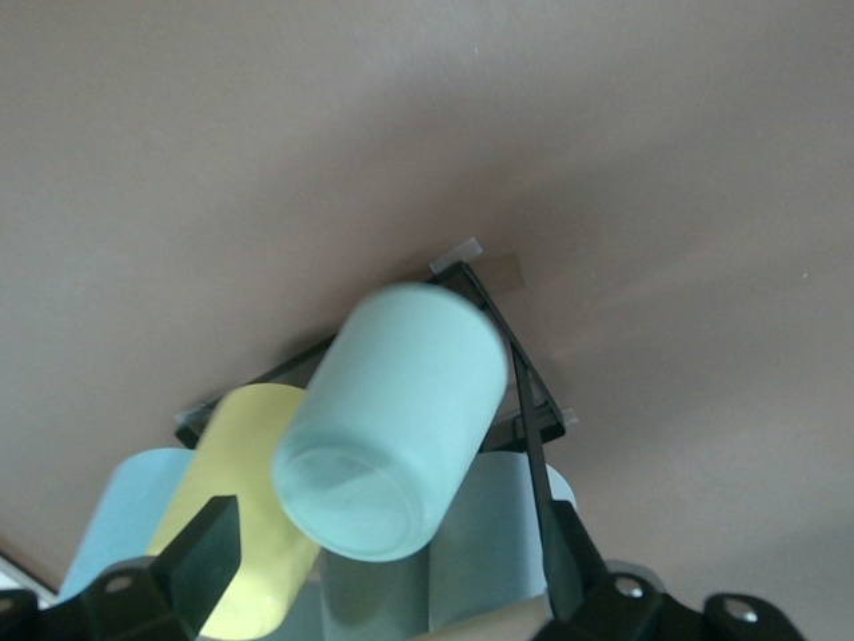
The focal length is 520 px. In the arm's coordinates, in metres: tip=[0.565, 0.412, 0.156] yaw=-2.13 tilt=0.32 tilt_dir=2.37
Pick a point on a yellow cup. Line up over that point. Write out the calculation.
Yellow cup: pixel (247, 448)
Where the gripper would land: (397, 501)
Offset right in the picture ~ -0.065 m
Offset up in the picture ~ -0.010 m (as if seen from straight overhead; perspective puts the point's pixel above the landing spot)
Picture right, in the arm's axes = (cos(yaw), sin(yaw)) = (cos(-2.13), sin(-2.13)) = (-0.531, -0.848)
Picture up, in the arm's axes = (-sin(yaw), cos(yaw)) = (0.848, -0.531)
Move = offset right * picture right + offset up * picture up = -0.065 * (-0.531, -0.848) + (-0.010) * (0.848, -0.531) = (0.026, 0.060) m
Goal = tip + move = (0.565, 0.412) + (0.026, 0.060) = (0.591, 0.472) m
Distance to move = sqrt(0.026**2 + 0.060**2) = 0.065 m
Lined up before moving (within 0.02 m)? 0.065 >= 0.02, so no
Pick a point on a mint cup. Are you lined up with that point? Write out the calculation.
Mint cup: pixel (394, 421)
Where the gripper would land: (397, 501)
Offset right in the picture ~ -0.001 m
Offset up in the picture ~ 0.024 m
Picture right, in the arm's axes = (cos(yaw), sin(yaw)) = (cos(-2.13), sin(-2.13)) = (-0.531, -0.848)
Picture up, in the arm's axes = (-sin(yaw), cos(yaw)) = (0.848, -0.531)
Move = offset right * picture right + offset up * picture up = -0.001 * (-0.531, -0.848) + 0.024 * (0.848, -0.531) = (0.021, -0.012) m
Goal = tip + move = (0.565, 0.412) + (0.021, -0.012) = (0.586, 0.400) m
Distance to move = sqrt(0.021**2 + (-0.012)**2) = 0.024 m
Lined up (within 0.02 m)? 0.024 >= 0.02, so no
